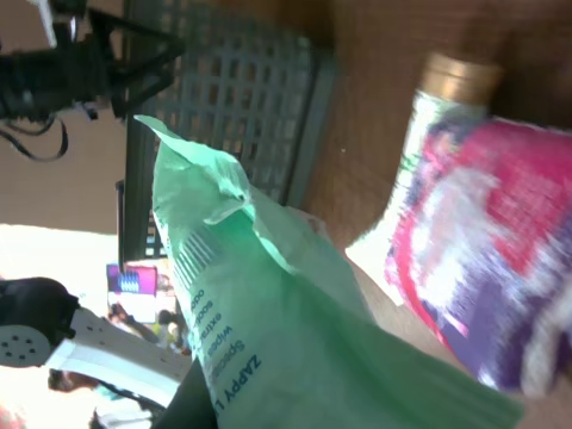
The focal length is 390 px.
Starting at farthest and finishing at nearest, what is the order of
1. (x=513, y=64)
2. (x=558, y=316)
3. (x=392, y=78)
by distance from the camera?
(x=392, y=78)
(x=513, y=64)
(x=558, y=316)

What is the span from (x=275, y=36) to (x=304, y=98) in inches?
3.53

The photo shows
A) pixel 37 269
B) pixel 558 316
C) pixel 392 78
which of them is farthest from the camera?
pixel 37 269

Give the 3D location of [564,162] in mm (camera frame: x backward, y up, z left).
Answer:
(-181, 23, -123)

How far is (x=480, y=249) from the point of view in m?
0.206

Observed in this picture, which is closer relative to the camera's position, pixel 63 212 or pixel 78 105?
pixel 78 105

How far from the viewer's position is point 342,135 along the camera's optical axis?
517 millimetres

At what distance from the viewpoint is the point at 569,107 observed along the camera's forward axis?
237 mm

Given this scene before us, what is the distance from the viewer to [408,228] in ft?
0.889

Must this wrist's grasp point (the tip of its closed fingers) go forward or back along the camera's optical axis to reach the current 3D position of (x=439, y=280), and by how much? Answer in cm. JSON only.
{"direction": "forward", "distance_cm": 13.6}

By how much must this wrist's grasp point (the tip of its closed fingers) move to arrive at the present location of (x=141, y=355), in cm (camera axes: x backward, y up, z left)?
(-37.8, -14.3, 17.4)

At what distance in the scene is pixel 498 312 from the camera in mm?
203

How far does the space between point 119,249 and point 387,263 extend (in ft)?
1.325

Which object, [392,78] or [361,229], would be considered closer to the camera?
[392,78]

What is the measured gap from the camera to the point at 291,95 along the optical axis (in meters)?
0.534

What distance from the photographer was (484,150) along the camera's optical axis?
220 mm

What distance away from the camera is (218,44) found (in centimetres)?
47.0

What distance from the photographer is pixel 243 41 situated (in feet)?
1.582

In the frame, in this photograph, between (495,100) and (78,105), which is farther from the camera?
(78,105)

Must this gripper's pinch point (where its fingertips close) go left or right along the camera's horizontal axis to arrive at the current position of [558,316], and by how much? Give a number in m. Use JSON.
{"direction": "right", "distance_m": 0.142}

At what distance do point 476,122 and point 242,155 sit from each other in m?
0.355

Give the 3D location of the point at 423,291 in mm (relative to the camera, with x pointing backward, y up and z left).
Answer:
(-247, -48, -85)

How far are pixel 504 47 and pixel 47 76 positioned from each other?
35.7 centimetres

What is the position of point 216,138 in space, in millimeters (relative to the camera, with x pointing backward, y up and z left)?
(-523, 103, 96)

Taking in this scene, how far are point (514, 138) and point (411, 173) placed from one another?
83mm

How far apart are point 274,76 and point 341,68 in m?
0.093

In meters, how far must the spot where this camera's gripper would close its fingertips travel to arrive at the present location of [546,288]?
0.161
